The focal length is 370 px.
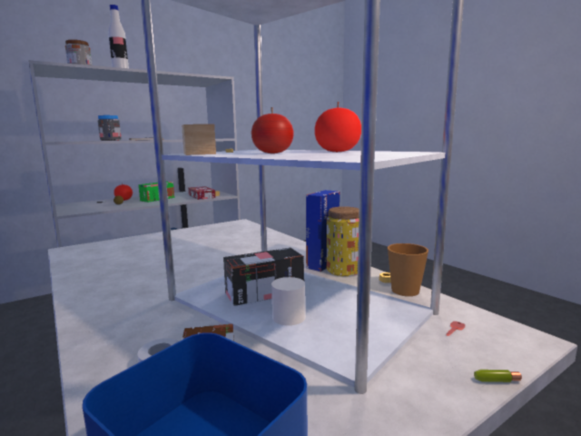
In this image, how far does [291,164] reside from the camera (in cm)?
46.2

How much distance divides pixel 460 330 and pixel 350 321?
17.5cm

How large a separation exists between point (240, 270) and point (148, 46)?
0.408 m

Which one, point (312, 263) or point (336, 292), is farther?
point (312, 263)

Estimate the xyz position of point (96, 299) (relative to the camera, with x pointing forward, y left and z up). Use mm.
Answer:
(723, 382, -160)

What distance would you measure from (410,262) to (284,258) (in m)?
0.237

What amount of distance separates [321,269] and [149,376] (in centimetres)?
51.3

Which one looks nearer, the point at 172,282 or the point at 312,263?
the point at 172,282

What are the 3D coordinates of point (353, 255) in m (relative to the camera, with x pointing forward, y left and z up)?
(0.804, -0.138, -0.083)

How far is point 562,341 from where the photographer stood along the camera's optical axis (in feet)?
1.808

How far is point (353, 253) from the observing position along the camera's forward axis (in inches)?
31.60

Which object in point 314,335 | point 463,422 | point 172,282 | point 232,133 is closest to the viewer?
point 463,422

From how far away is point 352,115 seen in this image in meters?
0.607

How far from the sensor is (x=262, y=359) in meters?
0.389

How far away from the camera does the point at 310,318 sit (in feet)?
2.023

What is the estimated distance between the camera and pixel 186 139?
2.028 feet

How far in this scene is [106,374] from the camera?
0.491 metres

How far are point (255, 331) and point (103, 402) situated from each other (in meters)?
0.259

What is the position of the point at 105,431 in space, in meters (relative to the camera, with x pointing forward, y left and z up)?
(0.292, 0.147, -0.170)

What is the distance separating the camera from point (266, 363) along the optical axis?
38.7 cm

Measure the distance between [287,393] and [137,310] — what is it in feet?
1.340

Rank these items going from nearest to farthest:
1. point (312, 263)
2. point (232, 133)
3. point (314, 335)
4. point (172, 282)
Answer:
1. point (314, 335)
2. point (172, 282)
3. point (312, 263)
4. point (232, 133)
